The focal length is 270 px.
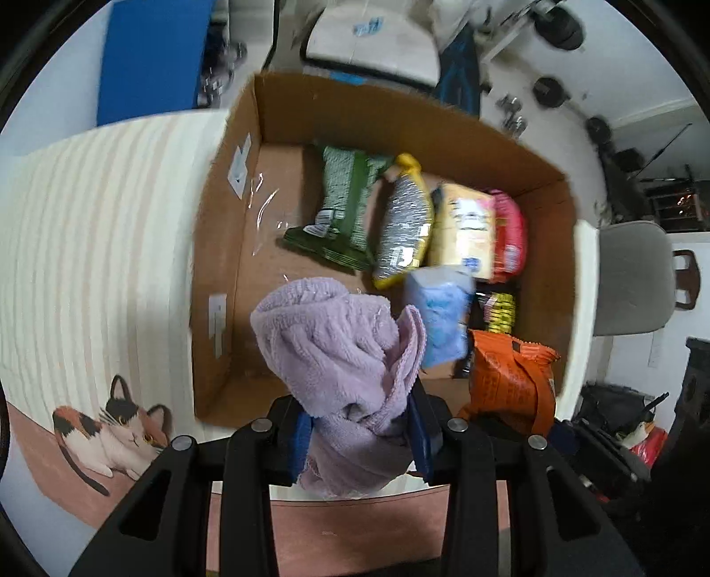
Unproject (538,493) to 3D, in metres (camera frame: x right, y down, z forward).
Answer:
(0.050, 0.053, 0.048)

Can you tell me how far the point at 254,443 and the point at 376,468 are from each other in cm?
5.2

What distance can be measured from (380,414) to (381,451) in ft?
0.058

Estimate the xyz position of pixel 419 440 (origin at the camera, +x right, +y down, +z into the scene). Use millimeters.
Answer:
(21, 46, 80)

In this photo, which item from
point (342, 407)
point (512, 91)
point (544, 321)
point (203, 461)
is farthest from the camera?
point (512, 91)

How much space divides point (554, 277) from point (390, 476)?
0.914 ft

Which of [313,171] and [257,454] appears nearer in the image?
[257,454]

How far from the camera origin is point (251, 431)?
0.076 meters

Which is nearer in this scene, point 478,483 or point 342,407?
point 478,483

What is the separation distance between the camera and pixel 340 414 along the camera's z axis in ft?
0.311

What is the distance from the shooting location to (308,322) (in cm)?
9.2

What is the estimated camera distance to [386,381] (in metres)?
0.096

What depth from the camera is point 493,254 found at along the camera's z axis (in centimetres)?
26.2

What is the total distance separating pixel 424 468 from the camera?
0.073 metres

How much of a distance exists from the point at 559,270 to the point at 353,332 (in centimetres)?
27.6

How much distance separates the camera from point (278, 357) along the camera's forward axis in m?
0.091

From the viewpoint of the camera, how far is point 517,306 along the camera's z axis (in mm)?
302
